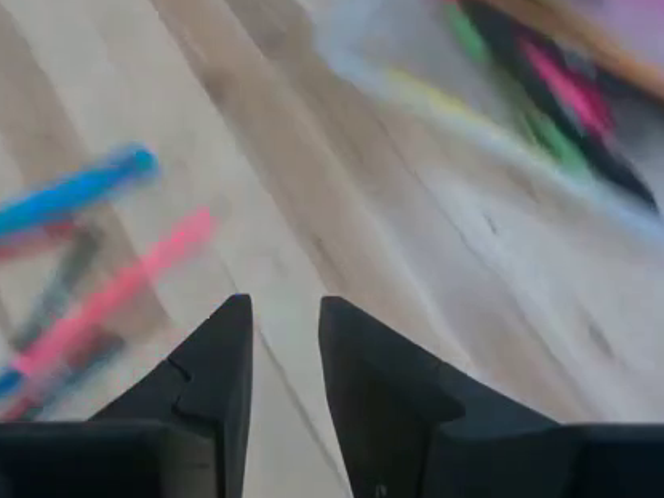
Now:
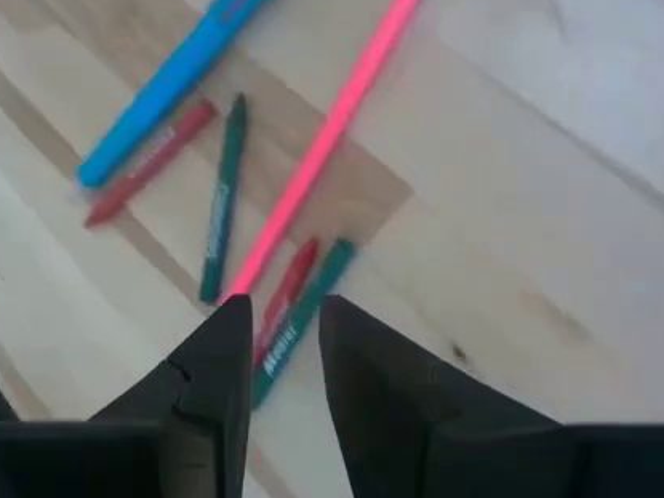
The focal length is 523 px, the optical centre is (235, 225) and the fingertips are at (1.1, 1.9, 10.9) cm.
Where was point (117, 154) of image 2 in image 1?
out of view
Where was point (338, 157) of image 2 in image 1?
[139, 289]
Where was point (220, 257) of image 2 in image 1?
[40, 323]
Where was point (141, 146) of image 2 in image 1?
[18, 229]
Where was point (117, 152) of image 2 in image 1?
out of view
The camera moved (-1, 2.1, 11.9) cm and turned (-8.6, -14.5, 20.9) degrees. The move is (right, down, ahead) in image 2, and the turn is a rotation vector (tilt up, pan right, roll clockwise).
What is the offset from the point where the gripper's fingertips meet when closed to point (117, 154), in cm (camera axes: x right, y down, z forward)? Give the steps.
Same point in image 1: out of view, so can't triangulate
Depth ≈ 23.8 cm
Right of the camera = (x - centre x) · depth / focal length = (117 - 235) · 23.8 / 523 = -5.4 cm
Down from the camera = (y - centre y) · depth / focal length = (154 - 225) · 23.8 / 523 = -3.2 cm
From the fingertips = (right, down, depth) - fingertips = (-5.4, -3.2, 23.8) - (1.1, 1.9, 10.9) = (-6.5, -5.1, 12.9) cm
Between the fingers? no
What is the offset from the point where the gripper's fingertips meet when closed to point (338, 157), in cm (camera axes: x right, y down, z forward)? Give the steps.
Same point in image 1: (139, 289)
Lens distortion: small
With the camera's turn undone = (139, 289) rotated by (8.6, 14.5, -20.9) degrees = (285, 217)
Parallax in y = 217 - 157 = 60 px
Pixels from centre = 217 - 225 = -8 px
Depth = (focal length · move down - pixels from centre · move ahead) / parallax = (523 · 2.1 - (-8) · 11.9) / 60 = (1098.3 - (-95.2)) / 60 = 1193.5 / 60 = 19.9 cm
Right of the camera = (x - centre x) · depth / focal length = (338 - 235) · 19.9 / 523 = 3.9 cm
Down from the camera = (y - centre y) · depth / focal length = (157 - 225) · 19.9 / 523 = -2.6 cm
From the fingertips = (right, down, depth) - fingertips = (3.9, -2.6, 19.9) - (1.1, 1.9, 10.9) = (2.8, -4.5, 9.0) cm
Between the fingers? no
